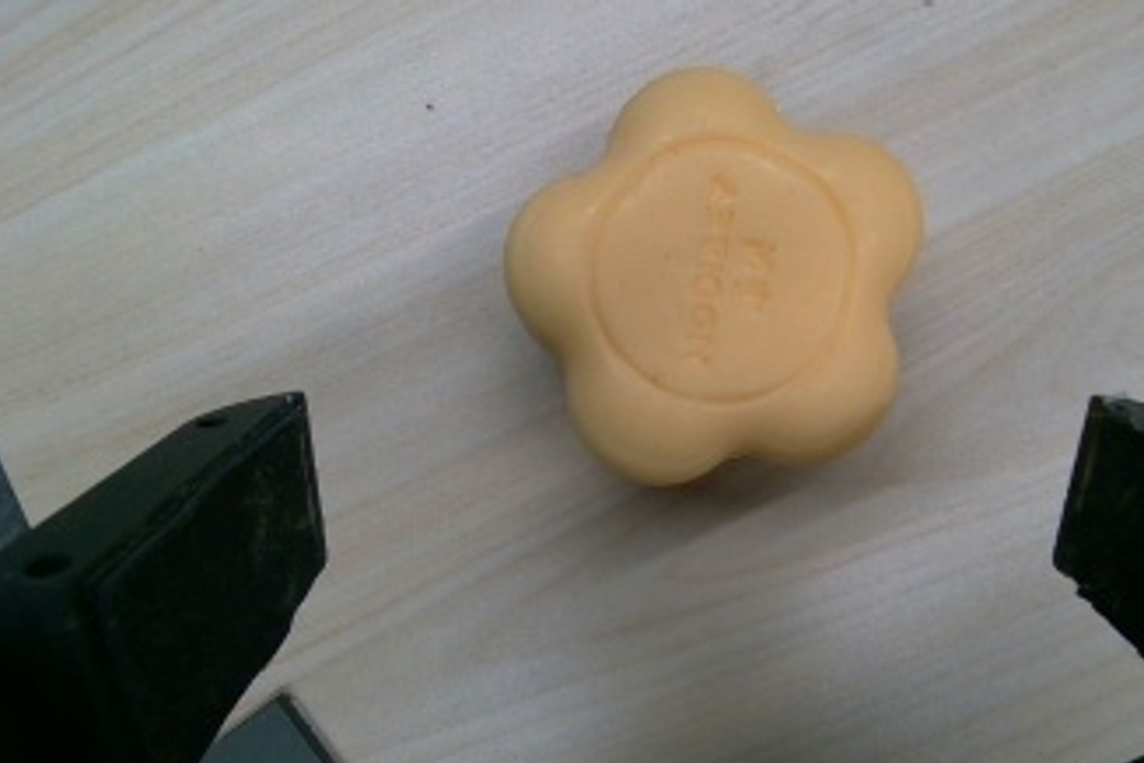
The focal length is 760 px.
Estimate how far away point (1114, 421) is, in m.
0.082
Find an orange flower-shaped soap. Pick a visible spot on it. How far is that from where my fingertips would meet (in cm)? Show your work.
Where the fingertips would meet: at (701, 470), depth ≈ 11.4 cm
Orange flower-shaped soap: at (711, 257), depth ≈ 11.1 cm
Ahead = object depth − fingertip depth = 11.1 − 11.4 = -0.3 cm
Right of the fingertips ≈ 0.1 cm
Down from the fingertips ≈ -3.1 cm
Straight-line distance = √(ahead² + right² + down²) = √((-0.3)² + 0.1² + (-3.1)²) = 3.1 cm
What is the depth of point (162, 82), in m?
0.150
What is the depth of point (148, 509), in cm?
6.6
